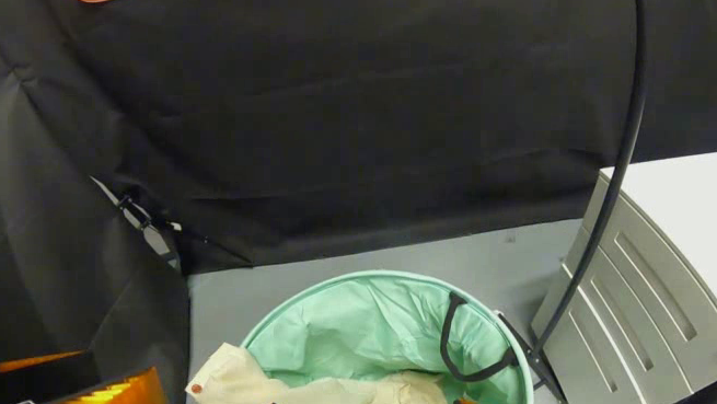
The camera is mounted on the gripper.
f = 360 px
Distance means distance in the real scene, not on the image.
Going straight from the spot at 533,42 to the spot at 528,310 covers 75.0cm.
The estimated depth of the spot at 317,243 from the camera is 94.2cm.
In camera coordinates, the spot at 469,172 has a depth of 86.6cm.
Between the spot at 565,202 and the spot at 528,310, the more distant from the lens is the spot at 565,202.
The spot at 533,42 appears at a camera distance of 67.3cm.
